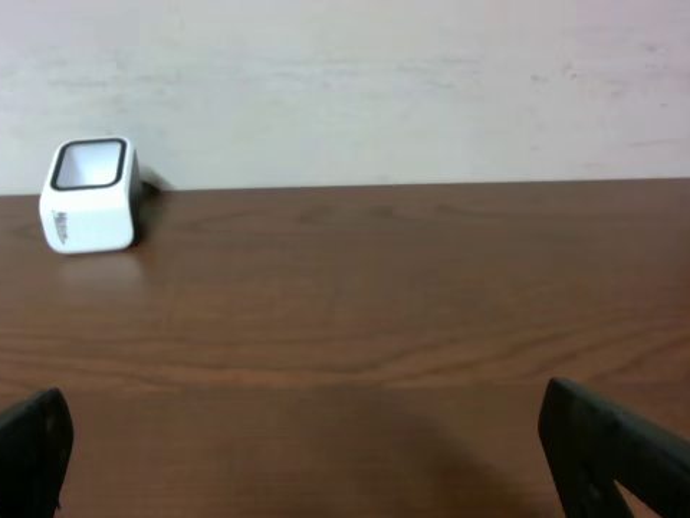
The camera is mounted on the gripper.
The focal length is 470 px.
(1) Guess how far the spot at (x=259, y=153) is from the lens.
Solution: 560 mm
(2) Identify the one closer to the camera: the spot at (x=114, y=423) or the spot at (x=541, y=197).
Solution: the spot at (x=114, y=423)
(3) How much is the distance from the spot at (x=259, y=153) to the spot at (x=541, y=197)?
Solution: 336 mm
